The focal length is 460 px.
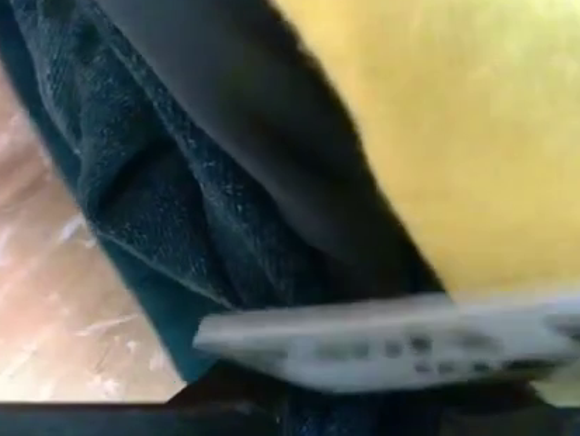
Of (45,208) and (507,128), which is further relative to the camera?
(45,208)

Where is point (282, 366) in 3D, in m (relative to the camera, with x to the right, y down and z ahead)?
(-0.001, 0.021, 0.064)

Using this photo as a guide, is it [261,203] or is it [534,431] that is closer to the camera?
[534,431]

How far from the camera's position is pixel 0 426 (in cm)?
3.3

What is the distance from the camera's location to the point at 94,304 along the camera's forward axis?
125mm

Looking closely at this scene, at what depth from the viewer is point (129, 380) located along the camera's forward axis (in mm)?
131

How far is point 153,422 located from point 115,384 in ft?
0.351

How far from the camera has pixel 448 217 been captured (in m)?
0.055

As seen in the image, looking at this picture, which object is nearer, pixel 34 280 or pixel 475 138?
pixel 475 138

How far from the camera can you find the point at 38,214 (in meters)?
0.117

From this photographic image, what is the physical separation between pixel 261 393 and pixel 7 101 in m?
0.103

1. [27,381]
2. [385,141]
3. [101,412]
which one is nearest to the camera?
[101,412]

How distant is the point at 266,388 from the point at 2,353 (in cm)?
8.1

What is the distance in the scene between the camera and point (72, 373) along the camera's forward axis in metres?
0.118

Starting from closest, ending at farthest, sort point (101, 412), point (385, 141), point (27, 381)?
point (101, 412) < point (385, 141) < point (27, 381)

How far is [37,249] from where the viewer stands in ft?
0.379

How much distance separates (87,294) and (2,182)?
0.037m

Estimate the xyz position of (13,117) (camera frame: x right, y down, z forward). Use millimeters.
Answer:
(-72, -26, 115)

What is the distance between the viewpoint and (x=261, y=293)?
7.9 centimetres

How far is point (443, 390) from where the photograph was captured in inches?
2.45

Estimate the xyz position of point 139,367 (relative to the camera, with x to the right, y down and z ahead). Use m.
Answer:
(-0.046, 0.045, 0.134)

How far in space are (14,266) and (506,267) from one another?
4.34 inches
